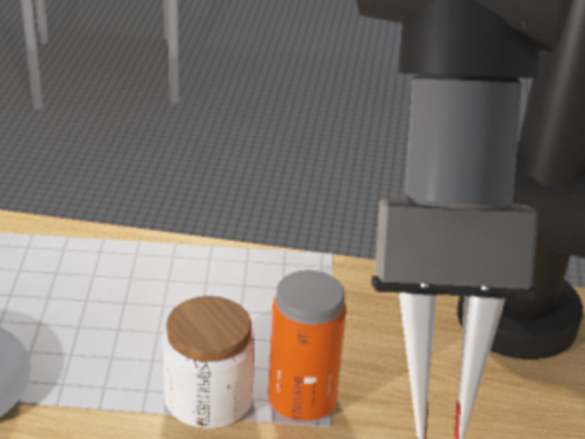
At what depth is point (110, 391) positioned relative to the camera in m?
1.084

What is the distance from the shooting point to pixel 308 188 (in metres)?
2.710

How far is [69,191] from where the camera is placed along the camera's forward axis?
264.9 centimetres

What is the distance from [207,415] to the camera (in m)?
1.036

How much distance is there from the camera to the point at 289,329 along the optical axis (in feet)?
3.262

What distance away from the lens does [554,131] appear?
1.034 m

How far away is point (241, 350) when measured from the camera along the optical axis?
1010 millimetres

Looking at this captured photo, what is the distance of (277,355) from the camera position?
1025mm
